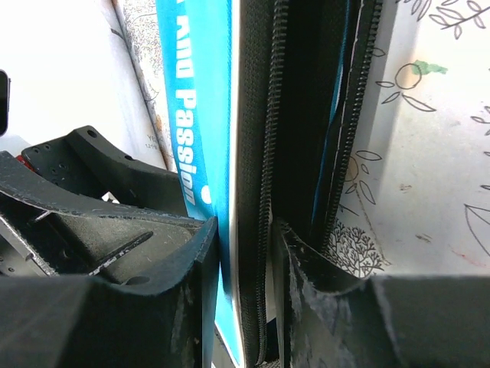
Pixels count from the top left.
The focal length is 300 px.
If I wanted my jaws lined up with the blue fabric located at column 194, row 27, how far would I slide sideways? left: 0.7 in
How far off is the blue fabric located at column 194, row 27 from whoever took this picture? 4.6 in
